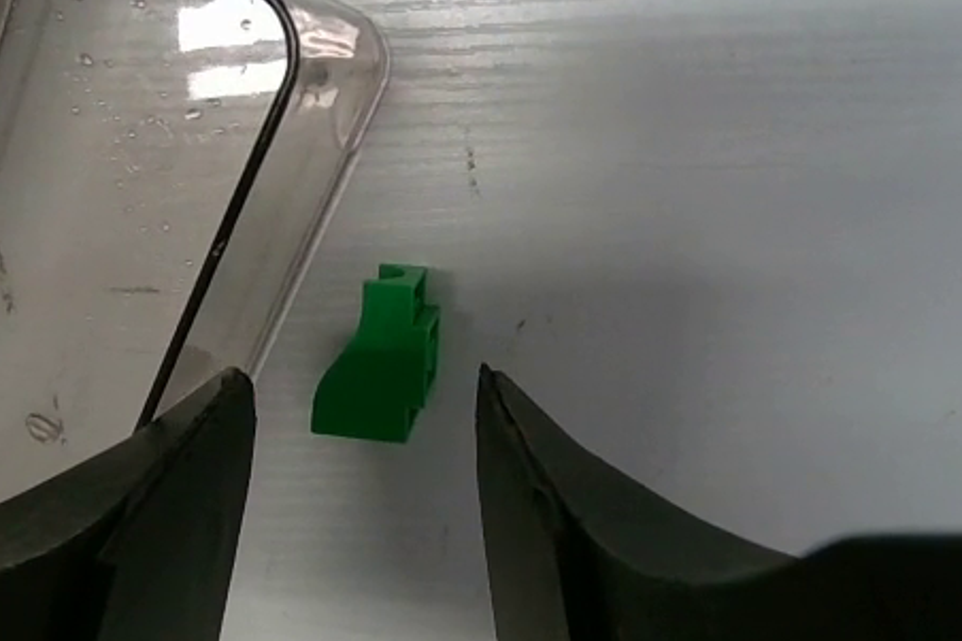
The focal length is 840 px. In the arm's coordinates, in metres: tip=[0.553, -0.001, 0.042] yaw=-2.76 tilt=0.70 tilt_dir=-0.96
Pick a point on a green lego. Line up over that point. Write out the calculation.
Green lego: at (371, 390)
Spot straight below the gripper: (372, 378)
Error right in the image ≈ 0.000 m
Error up in the image ≈ -0.002 m
Image right, in the arm's axes = (cos(yaw), sin(yaw)) = (cos(-2.76), sin(-2.76)) = (-0.928, -0.372)
Image up, in the arm's axes = (-sin(yaw), cos(yaw)) = (0.372, -0.928)
Move = error right · image right + error up · image up = 0.000 · (-0.928, -0.372) + (-0.002) · (0.372, -0.928) = (-0.001, 0.002) m
Goal = tip + move = (0.553, -0.001) + (-0.001, 0.002) = (0.552, 0.001) m
Distance to move = √((-0.001)² + 0.002²) = 0.002 m
Lined up before moving (within 0.02 m)? 0.002 < 0.02, so yes
